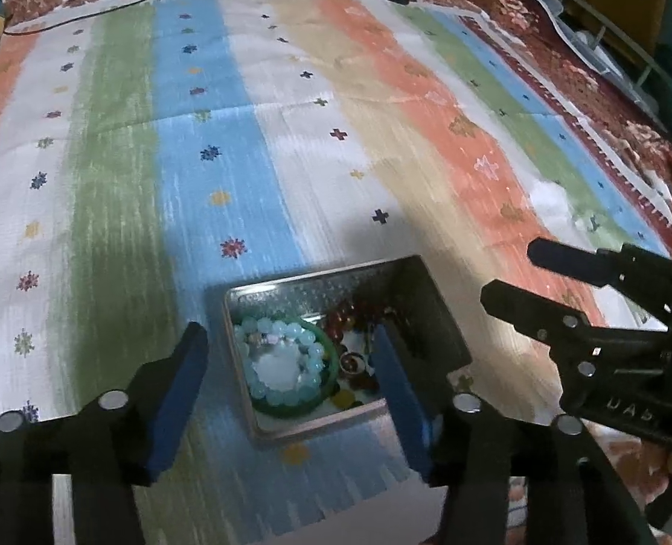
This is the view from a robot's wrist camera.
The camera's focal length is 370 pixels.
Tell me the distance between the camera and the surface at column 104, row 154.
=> approximately 312 mm
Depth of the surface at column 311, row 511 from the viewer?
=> approximately 198 mm
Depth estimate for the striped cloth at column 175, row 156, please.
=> approximately 333 mm
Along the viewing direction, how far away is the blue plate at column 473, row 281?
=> not in this picture
